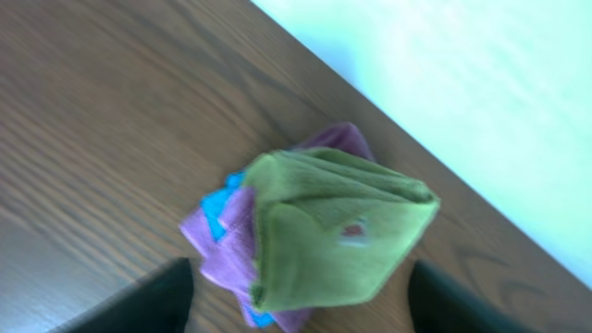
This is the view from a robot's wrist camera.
Is it pixel (255, 48) or pixel (50, 282) that's farther from the camera?
=> It would be pixel (255, 48).
Depth reading at pixel (471, 96) in millimetres? No need to be exact.
=> Its depth is about 372 millimeters.
From the camera, how far is pixel (484, 259) in millimetres? No need to be exact.
=> The camera is 438 millimeters from pixel (484, 259).
Does pixel (110, 164) fall at a range of less than 100 millimeters from the camera?
=> no
Tell me the distance between the camera and pixel (554, 104). (Unit: millimetres) No need to be exact.
=> 335 millimeters or so.
Checking: how far is pixel (104, 22) from my camera right now in millimetres? No need to be exact.
=> That's 318 millimeters.
